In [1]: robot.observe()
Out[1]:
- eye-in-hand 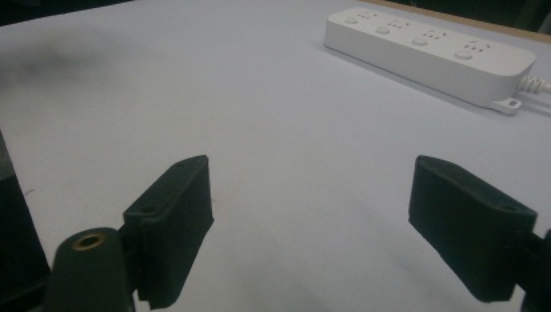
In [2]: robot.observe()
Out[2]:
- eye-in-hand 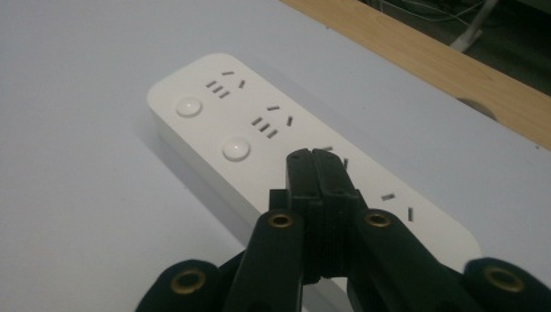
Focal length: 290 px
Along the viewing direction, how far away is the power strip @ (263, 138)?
164 mm.

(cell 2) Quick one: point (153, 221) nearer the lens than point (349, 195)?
No.

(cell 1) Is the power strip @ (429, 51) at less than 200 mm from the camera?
No.

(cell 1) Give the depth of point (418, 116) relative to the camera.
241 mm.

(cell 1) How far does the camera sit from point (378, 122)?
236 mm.

